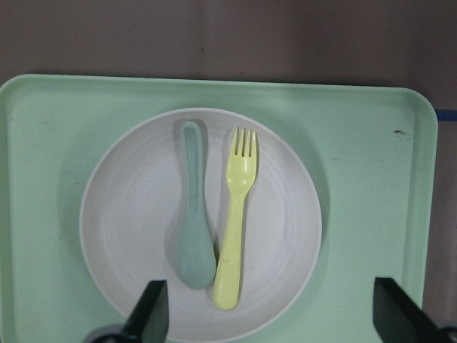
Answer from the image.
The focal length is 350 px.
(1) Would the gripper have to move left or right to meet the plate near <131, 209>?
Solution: Left for the plate near <131, 209>.
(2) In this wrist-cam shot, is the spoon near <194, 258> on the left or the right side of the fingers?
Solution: It's left for the spoon near <194, 258>.
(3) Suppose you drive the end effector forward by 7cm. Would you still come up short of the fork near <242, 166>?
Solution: yes
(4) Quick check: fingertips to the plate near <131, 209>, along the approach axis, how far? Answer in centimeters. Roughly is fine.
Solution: It's 15cm.
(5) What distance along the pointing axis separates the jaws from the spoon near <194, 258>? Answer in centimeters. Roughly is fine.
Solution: About 15cm, forward only.
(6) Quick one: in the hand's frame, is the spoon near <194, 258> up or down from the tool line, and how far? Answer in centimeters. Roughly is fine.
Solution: It's 4cm down.
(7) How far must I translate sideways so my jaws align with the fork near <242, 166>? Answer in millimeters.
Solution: Something like 14mm to the left.
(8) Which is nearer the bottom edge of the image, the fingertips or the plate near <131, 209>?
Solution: The fingertips are closer to the bottom edge than the plate near <131, 209>.
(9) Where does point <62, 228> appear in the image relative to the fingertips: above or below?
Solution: In the image, point <62, 228> is above the fingertips.
